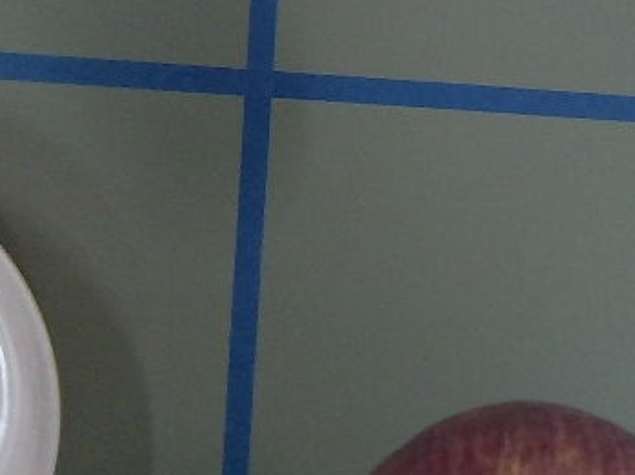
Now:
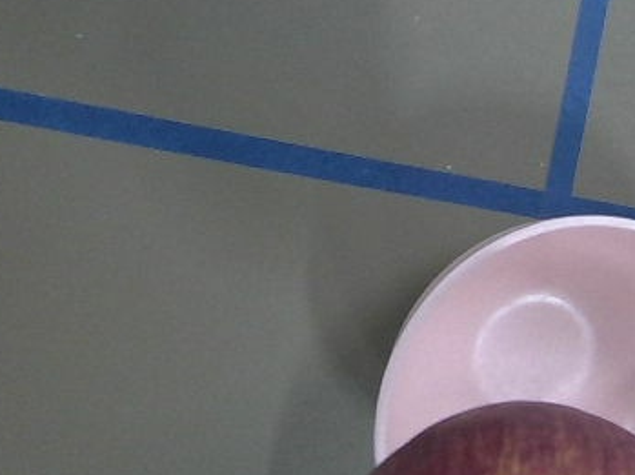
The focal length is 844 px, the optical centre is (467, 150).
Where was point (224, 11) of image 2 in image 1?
out of view
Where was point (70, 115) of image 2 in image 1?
out of view
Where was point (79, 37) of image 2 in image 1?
out of view
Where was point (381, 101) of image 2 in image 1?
out of view
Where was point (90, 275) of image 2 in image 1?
out of view
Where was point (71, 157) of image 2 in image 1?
out of view
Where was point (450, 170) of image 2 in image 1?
out of view
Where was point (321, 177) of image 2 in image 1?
out of view
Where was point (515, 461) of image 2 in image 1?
moved
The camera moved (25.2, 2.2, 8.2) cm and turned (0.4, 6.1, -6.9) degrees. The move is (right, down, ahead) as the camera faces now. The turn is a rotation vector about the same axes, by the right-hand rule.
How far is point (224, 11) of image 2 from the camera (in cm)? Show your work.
Same point in image 1: out of view, so can't triangulate
Depth by eye ≈ 27.6 cm
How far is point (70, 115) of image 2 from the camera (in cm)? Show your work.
Same point in image 1: out of view, so can't triangulate
Depth by eye ≈ 27.0 cm
